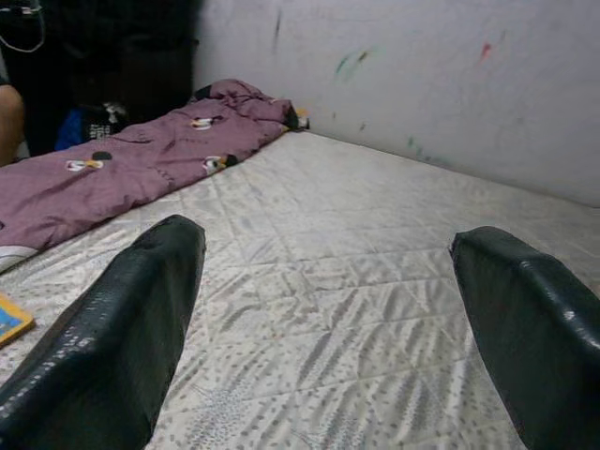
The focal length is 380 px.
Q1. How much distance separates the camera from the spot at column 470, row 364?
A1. 0.580 m

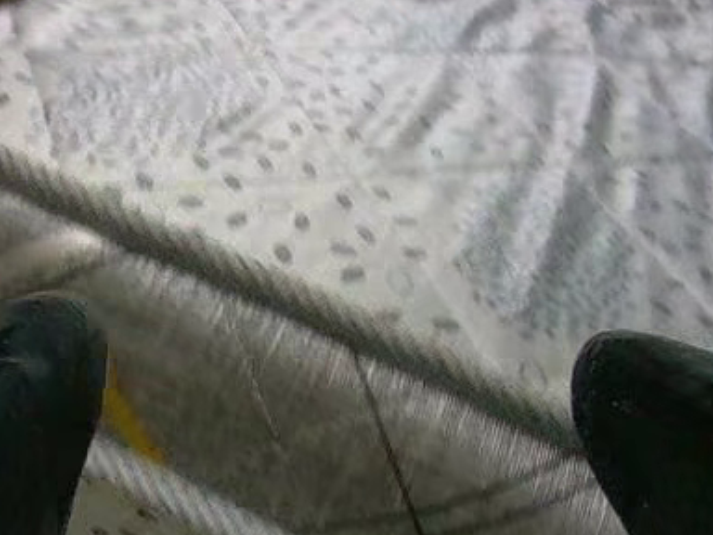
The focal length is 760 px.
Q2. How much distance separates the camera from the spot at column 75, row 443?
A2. 0.087 m

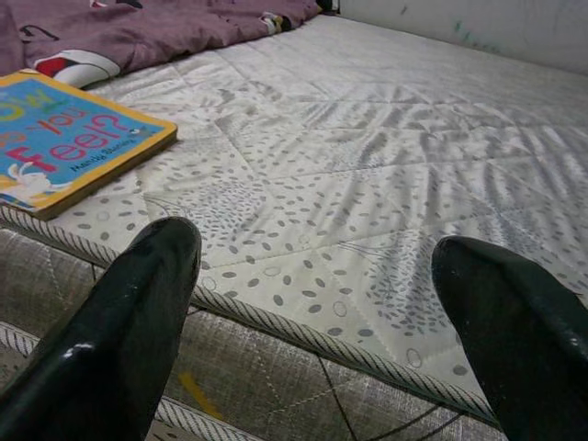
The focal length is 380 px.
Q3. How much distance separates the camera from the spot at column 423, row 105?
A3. 0.598 m

